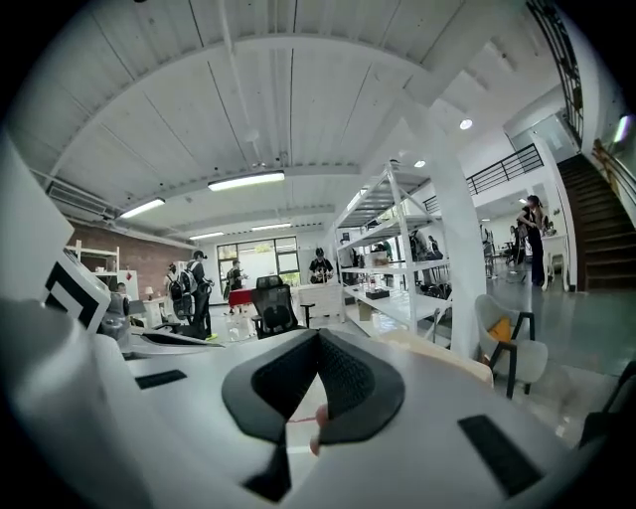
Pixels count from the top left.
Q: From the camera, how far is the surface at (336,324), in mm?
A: It's 2655 mm away.
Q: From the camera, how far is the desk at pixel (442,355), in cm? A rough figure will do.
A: Looks like 50 cm.
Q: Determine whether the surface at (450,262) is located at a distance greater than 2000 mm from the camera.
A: no
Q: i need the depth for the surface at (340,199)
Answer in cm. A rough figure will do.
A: Close to 386 cm.
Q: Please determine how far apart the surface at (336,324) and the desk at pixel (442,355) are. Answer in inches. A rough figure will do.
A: Roughly 92 in in a straight line.
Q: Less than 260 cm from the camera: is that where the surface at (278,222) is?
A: no
